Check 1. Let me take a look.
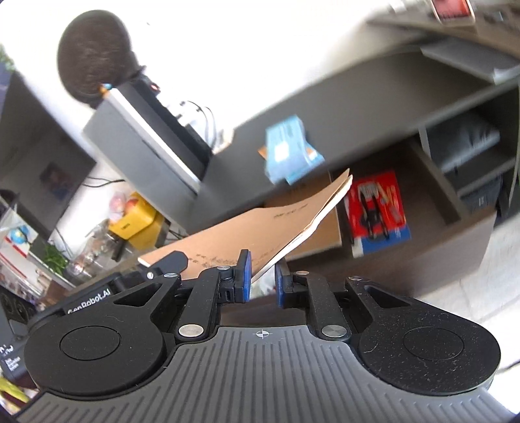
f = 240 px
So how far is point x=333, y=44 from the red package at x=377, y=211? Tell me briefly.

About 573 millimeters apart.

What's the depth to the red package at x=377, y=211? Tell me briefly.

Somewhere near 466 millimeters.

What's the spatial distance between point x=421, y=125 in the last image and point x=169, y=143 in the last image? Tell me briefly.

Straight line: 723 millimeters.

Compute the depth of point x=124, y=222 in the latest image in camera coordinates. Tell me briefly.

Point x=124, y=222 in the latest image sits about 1012 millimeters away.

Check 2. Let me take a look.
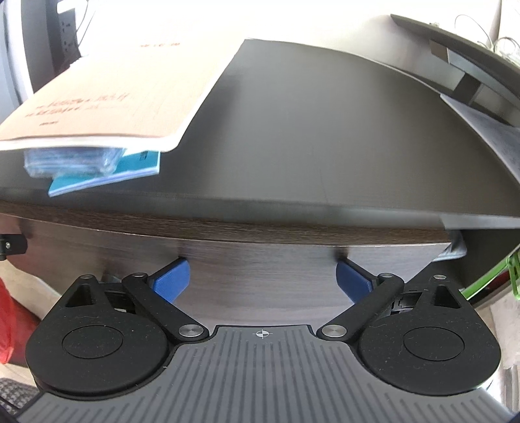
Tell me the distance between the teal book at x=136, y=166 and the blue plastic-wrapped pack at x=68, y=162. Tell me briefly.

I get 48 millimeters.

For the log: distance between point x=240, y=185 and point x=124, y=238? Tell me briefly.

Estimated: 71 millimeters.

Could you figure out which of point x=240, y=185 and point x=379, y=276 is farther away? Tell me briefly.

The more distant is point x=240, y=185.

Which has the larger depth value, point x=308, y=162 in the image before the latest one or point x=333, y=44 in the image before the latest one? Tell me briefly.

Point x=333, y=44 in the image before the latest one.

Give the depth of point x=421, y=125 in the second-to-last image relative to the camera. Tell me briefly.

That's 350 millimeters.

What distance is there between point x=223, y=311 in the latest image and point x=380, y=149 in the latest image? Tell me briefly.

Around 172 millimeters.

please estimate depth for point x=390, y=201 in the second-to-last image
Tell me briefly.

462 millimeters or so.

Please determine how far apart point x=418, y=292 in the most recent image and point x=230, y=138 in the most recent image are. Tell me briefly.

Approximately 147 millimeters.

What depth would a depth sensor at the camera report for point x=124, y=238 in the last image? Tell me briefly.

Depth: 112 millimeters.

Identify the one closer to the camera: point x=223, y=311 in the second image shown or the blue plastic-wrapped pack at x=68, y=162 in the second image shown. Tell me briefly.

Going with the blue plastic-wrapped pack at x=68, y=162 in the second image shown.

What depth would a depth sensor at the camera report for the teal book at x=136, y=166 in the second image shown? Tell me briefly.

The camera is 131 millimeters from the teal book at x=136, y=166 in the second image shown.

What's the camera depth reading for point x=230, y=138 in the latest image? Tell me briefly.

Close to 165 millimeters.

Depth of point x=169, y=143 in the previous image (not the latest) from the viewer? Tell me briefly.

It's 747 millimeters away.

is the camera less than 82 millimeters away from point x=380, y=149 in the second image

no

